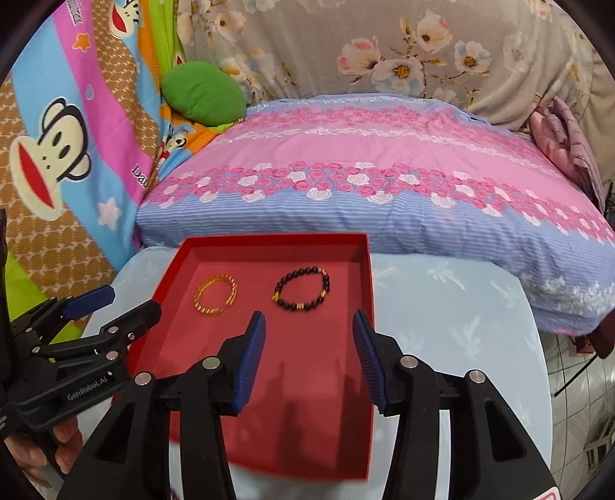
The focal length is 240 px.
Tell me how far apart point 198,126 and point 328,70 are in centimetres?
55.7

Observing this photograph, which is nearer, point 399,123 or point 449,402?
point 449,402

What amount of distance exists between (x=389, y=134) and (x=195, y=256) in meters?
0.522

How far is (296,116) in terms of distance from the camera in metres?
0.693

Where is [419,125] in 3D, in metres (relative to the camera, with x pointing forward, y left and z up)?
(0.573, -0.328, 0.394)

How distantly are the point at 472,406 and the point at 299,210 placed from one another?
308 millimetres

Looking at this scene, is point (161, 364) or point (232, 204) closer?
point (161, 364)

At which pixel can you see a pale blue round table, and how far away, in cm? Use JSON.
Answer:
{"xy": [442, 292], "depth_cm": 24.5}

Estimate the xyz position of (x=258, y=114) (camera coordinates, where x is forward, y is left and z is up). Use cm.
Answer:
(78.4, 19.5, 55.7)

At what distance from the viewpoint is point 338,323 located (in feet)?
0.789

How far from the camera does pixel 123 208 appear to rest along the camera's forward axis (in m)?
0.366

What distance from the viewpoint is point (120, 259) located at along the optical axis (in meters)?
0.358

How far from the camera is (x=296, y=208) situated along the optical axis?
1.093 feet

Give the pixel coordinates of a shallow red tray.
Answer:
[367, 308]

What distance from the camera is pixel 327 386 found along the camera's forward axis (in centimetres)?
19.6

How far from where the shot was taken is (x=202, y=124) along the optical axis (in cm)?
65.4

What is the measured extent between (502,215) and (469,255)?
3.95 inches

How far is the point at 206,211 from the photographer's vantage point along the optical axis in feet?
1.189

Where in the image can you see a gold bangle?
(215, 294)
